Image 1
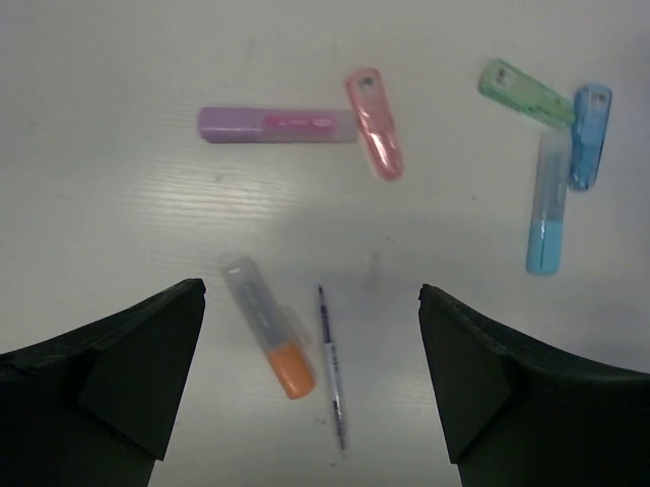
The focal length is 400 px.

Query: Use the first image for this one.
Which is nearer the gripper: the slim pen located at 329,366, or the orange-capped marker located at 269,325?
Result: the orange-capped marker
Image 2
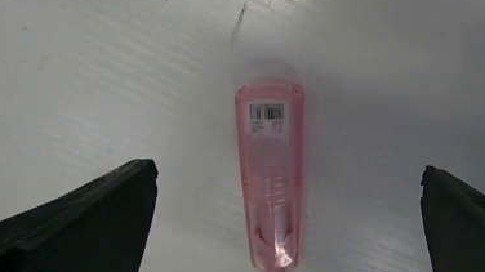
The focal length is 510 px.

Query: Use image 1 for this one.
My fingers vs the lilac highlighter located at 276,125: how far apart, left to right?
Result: left by 31 mm
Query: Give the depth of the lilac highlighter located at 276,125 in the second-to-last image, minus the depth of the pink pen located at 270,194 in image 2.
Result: 88 mm
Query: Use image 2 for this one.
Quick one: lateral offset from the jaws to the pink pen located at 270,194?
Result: left by 8 mm
